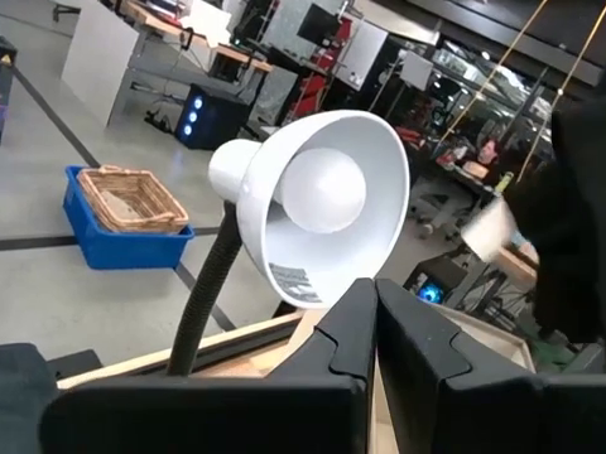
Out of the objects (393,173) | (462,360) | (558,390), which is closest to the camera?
(558,390)

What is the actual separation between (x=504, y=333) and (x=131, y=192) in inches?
104.58

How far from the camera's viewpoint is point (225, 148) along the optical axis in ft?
1.124

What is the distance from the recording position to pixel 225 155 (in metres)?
0.334

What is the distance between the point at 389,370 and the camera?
84 mm

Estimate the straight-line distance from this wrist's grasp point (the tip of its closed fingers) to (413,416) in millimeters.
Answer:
41

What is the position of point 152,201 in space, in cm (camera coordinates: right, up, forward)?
(-96.4, 16.6, 270.4)

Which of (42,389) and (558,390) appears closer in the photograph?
(558,390)

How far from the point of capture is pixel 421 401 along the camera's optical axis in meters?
0.064

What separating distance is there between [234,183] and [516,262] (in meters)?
1.998

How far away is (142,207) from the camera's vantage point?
105.51 inches

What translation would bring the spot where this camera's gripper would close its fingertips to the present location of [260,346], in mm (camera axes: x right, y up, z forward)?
(-83, -164, 529)

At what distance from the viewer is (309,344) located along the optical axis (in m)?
0.070

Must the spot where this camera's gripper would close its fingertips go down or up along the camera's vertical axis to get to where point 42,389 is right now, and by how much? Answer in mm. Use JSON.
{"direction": "down", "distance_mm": 97}

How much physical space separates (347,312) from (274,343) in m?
0.603

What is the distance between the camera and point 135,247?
2236mm

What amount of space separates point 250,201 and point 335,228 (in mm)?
76

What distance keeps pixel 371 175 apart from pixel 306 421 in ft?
0.872

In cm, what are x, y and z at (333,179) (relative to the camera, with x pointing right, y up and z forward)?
(2.2, 3.2, 28.1)

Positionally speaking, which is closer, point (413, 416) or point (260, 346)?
point (413, 416)

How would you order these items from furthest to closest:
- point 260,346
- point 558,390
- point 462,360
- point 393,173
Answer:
point 260,346 > point 393,173 > point 462,360 > point 558,390

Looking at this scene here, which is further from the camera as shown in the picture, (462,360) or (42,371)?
(42,371)

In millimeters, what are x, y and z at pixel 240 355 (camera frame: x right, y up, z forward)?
(-90, -188, 605)

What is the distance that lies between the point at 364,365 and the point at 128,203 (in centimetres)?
280.8

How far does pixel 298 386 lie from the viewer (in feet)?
0.112

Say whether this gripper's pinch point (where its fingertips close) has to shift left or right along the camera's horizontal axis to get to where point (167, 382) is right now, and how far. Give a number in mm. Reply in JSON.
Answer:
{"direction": "left", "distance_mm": 30}

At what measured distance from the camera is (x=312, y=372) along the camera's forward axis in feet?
0.197
